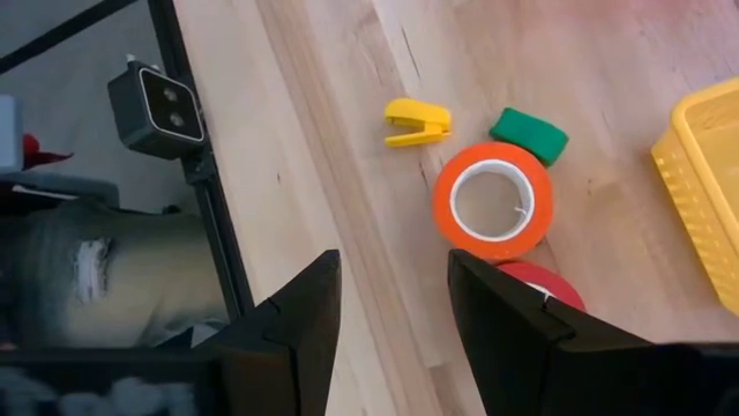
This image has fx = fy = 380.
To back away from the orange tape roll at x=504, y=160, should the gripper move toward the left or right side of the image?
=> left
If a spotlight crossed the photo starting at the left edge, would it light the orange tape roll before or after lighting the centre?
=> after
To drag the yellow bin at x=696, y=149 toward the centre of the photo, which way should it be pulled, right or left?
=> left
